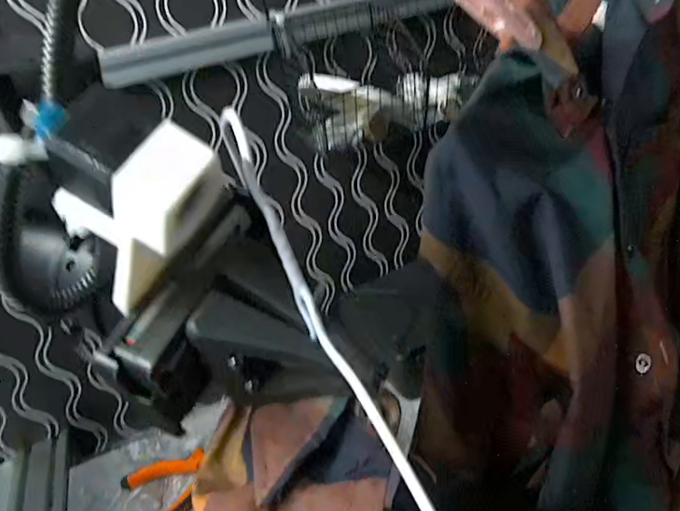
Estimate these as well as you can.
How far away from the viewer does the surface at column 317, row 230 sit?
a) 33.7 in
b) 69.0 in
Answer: a
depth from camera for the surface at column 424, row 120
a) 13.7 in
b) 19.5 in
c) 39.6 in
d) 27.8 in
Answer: d
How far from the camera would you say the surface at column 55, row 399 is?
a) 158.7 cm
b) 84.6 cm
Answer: b
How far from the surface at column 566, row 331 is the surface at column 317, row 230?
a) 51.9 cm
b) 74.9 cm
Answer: a
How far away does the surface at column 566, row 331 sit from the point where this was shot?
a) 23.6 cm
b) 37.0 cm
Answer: b
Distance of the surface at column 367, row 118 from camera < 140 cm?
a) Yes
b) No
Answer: a
